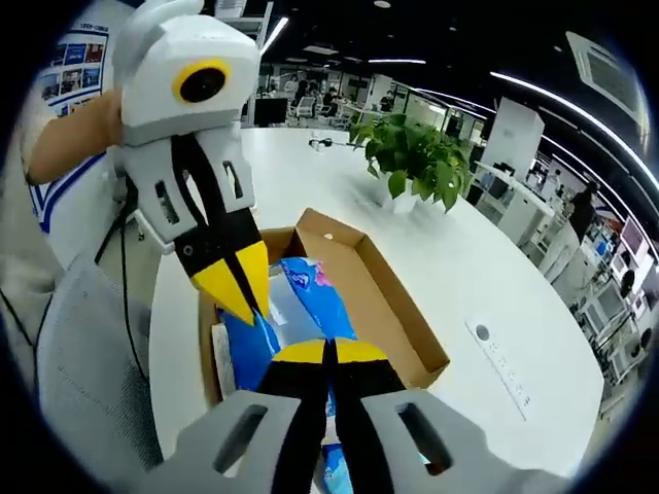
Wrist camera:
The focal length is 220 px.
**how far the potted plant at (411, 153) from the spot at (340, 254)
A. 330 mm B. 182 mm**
A.

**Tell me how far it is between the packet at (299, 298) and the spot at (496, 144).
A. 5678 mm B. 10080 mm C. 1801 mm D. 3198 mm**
A.

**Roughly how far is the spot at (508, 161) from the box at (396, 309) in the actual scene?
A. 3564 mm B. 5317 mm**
B.

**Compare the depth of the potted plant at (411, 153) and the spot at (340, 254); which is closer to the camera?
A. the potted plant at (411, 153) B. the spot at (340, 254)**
B.

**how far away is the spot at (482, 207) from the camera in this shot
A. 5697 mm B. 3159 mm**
B.

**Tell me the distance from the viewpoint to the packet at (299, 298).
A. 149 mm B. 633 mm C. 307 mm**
A.

